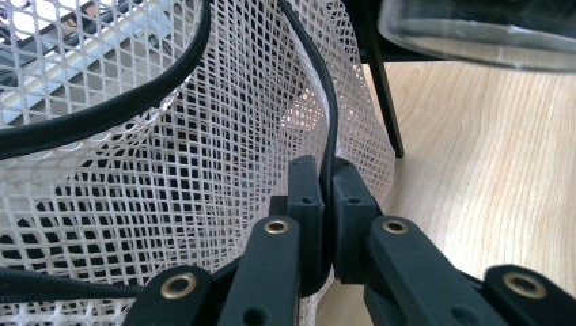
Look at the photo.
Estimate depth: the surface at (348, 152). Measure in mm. That's 216 mm.
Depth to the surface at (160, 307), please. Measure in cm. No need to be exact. It's 5 cm away.
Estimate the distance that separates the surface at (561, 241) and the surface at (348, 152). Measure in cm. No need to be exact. Straight line: 19 cm.
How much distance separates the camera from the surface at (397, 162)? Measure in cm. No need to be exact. Its depth is about 34 cm.
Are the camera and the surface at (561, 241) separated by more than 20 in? no
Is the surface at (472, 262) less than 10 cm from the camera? no
